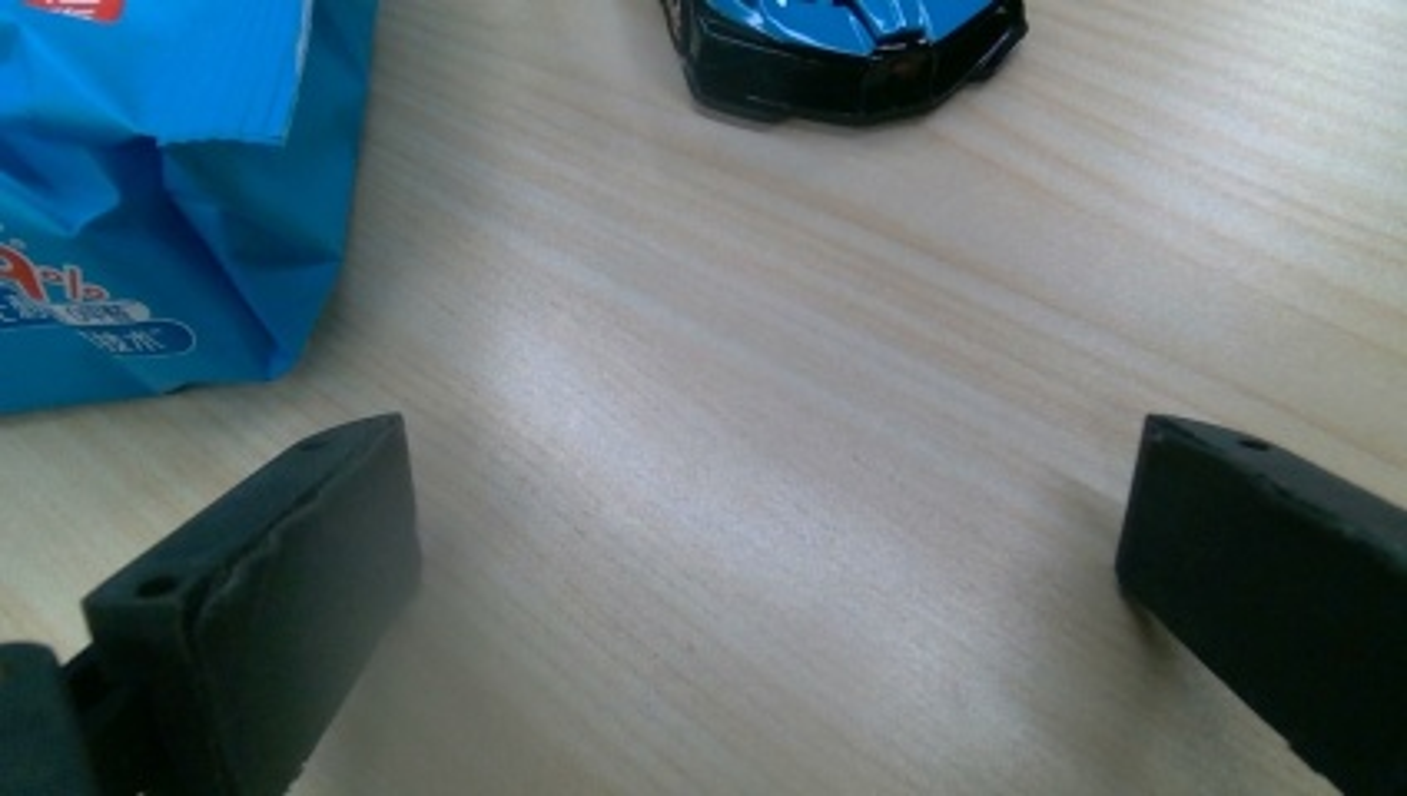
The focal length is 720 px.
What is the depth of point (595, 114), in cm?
13.3
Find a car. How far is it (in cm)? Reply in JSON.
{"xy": [851, 61], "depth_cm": 12.3}
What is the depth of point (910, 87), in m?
0.128
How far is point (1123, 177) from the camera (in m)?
0.125
